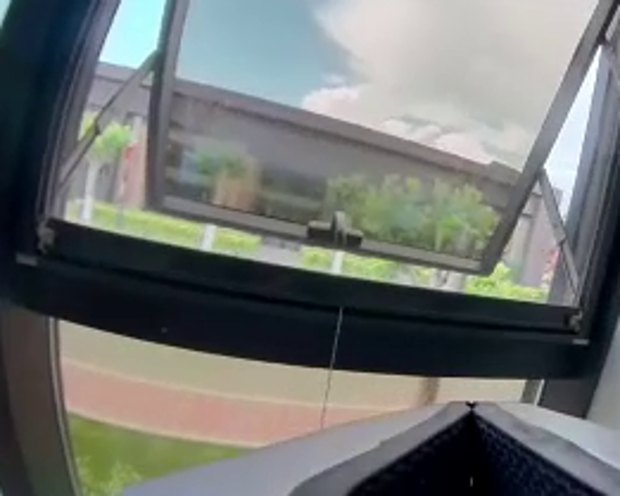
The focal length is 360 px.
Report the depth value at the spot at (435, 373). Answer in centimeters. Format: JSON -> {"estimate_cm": 48.9}
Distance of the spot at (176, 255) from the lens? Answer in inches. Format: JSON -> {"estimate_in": 18.8}
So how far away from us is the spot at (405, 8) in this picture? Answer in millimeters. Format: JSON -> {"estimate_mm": 553}
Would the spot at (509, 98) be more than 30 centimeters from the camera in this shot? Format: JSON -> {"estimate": true}
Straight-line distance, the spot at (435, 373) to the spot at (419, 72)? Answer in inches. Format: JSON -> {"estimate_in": 20.8}
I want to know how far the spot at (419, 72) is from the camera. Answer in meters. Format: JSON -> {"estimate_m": 0.601}
